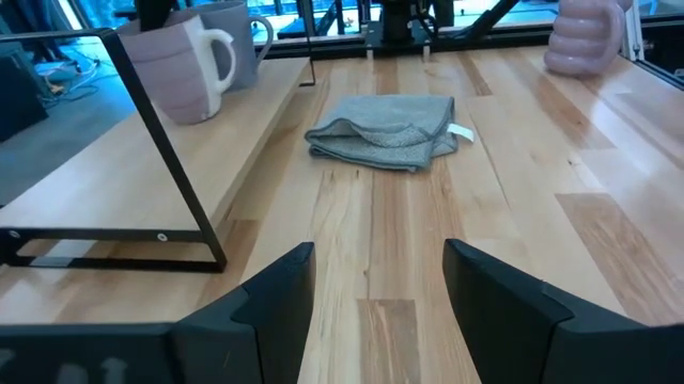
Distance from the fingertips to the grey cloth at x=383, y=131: 29.7 centimetres.
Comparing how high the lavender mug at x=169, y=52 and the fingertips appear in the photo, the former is higher.
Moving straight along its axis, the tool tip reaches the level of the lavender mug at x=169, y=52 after 25.8 centimetres.
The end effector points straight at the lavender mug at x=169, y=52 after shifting 18.0 centimetres left and 7.2 centimetres up.
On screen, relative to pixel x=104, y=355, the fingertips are higher.
